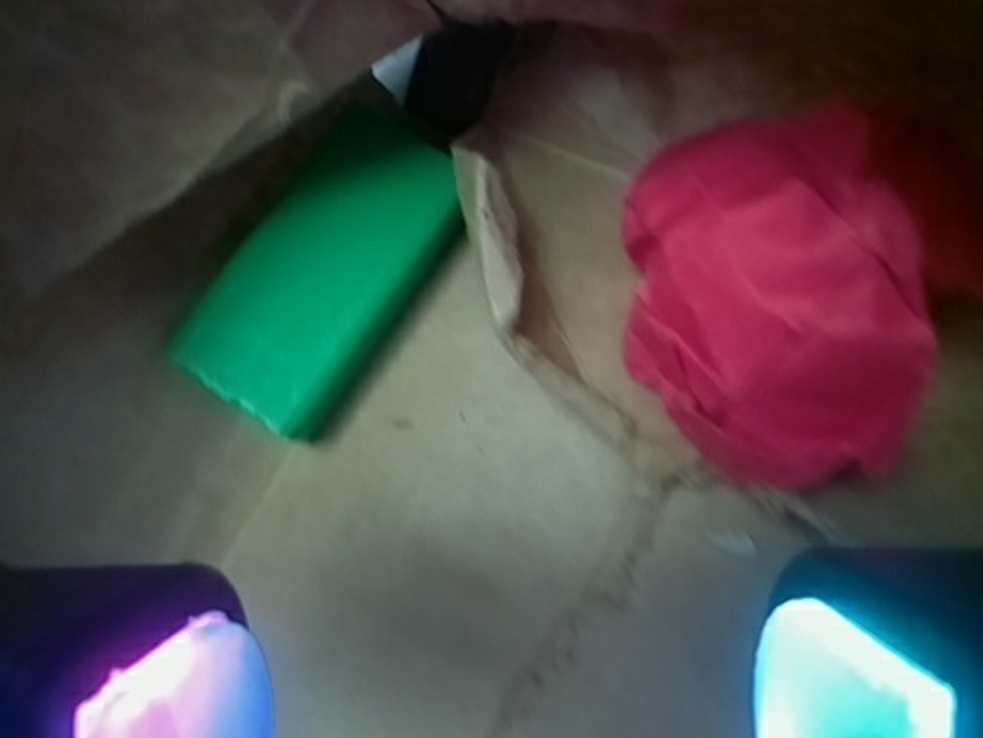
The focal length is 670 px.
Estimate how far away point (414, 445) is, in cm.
12.9
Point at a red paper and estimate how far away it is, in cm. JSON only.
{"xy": [779, 327], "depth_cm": 8.8}
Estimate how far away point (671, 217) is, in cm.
10.3
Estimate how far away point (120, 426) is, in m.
0.129
